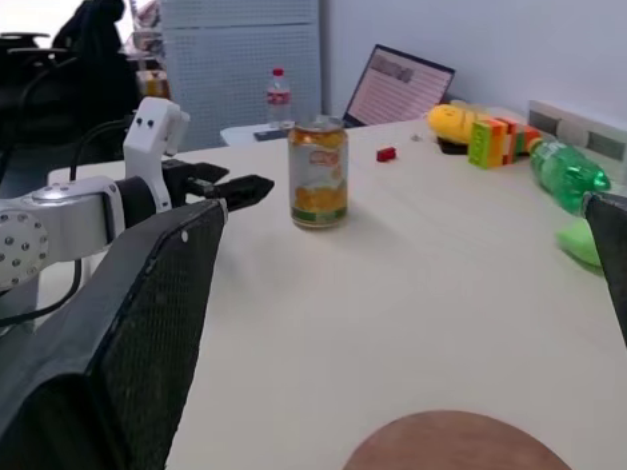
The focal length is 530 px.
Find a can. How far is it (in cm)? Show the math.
Location: (319, 140)
Edge pixels: (318, 116), (318, 227)
Size in the image = 227 - 116 = 111 px
Physical size ≈ 11.8 cm
Depth = focal length * physical size / size in the image = 530 * 11.8 / 111 = 56.3 cm
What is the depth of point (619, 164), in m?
0.685
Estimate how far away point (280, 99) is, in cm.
129.7
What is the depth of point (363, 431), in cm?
32.6
